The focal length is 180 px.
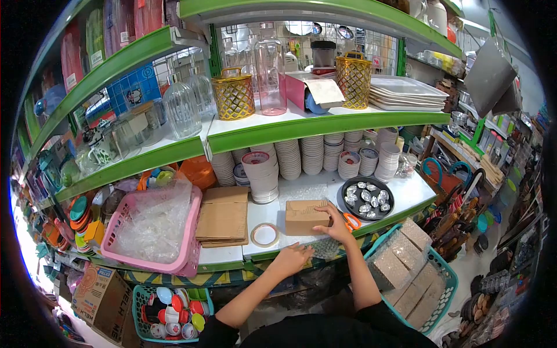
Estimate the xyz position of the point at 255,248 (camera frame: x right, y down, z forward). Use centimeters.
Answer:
(-8.6, 24.2, 52.2)

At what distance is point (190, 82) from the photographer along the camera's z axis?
0.37 meters

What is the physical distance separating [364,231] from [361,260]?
157mm

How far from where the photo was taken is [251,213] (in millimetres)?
631

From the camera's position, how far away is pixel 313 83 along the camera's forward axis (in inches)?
14.08

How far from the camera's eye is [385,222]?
1.851ft

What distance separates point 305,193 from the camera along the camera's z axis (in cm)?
65.2

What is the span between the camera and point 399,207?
56.9 centimetres

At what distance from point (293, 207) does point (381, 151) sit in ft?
1.42

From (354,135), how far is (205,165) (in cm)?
65.9

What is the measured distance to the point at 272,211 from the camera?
2.089 ft

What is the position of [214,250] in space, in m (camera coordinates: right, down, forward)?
(-0.225, 0.259, 0.515)

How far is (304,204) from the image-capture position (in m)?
0.55

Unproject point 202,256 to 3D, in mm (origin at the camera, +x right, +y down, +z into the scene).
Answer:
(-264, 277, 497)

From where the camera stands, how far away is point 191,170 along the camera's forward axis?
2.381ft
